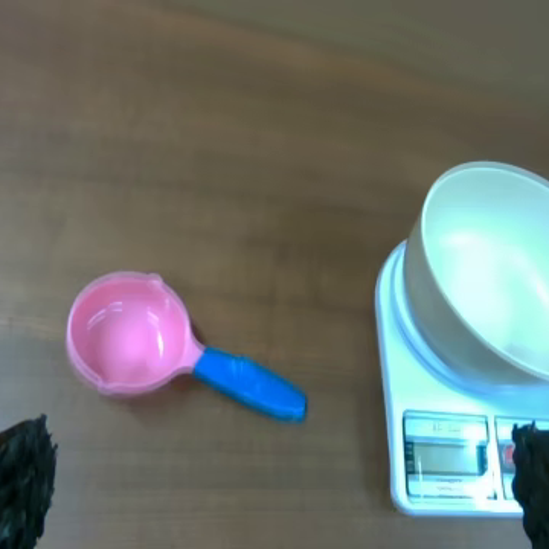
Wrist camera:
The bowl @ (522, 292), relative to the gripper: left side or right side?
Right
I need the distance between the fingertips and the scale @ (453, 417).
28.1 centimetres
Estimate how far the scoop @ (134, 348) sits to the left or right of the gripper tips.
10.4 centimetres left
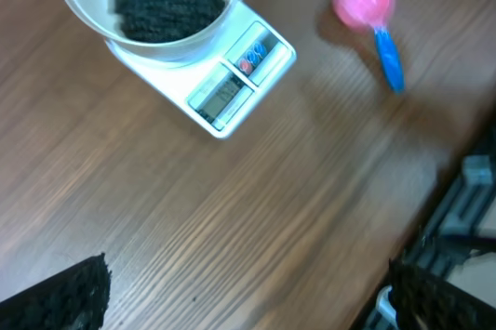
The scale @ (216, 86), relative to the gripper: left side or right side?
Left
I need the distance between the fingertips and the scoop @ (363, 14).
39.2 centimetres
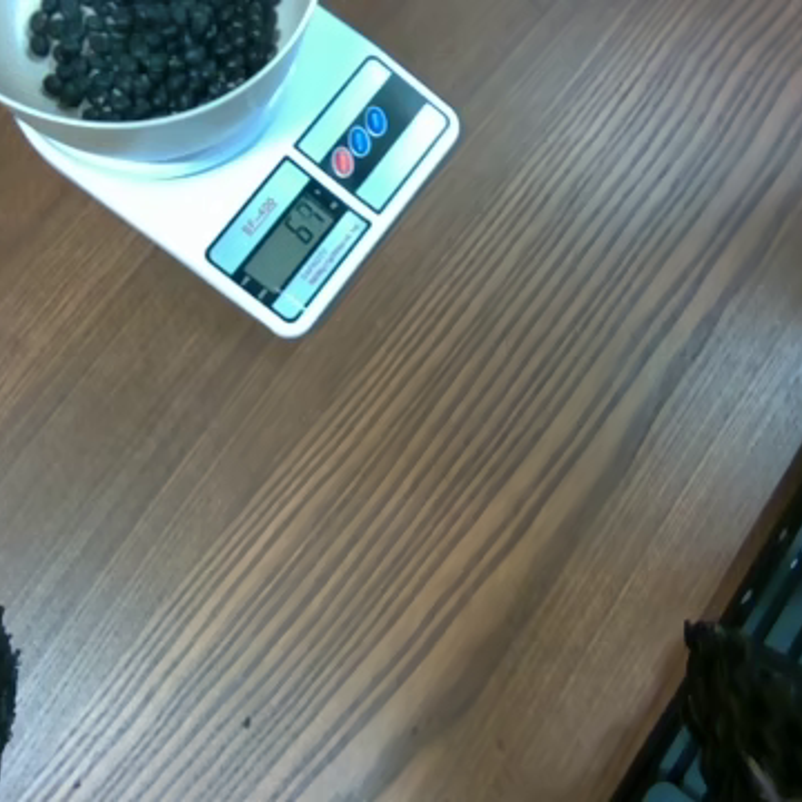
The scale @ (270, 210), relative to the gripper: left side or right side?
Left
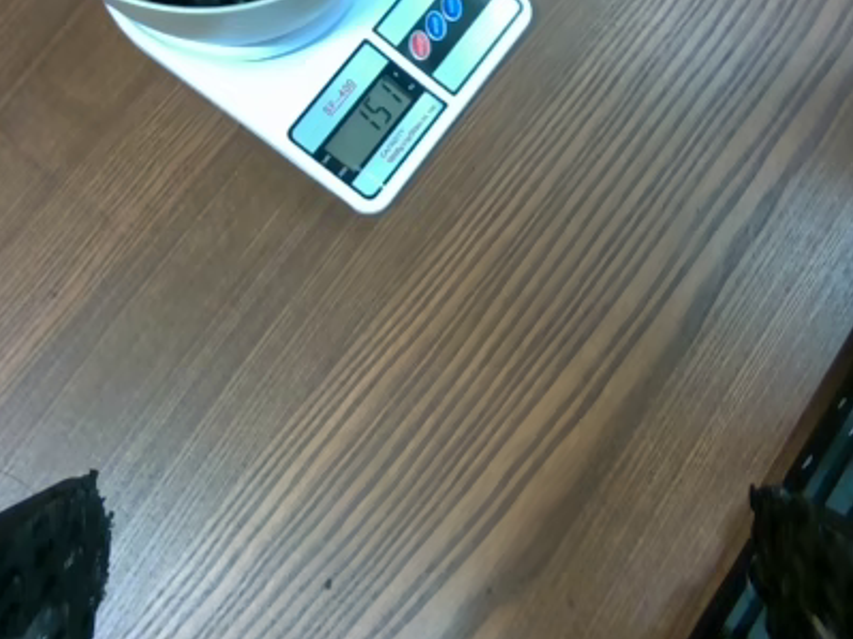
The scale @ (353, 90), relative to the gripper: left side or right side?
Left
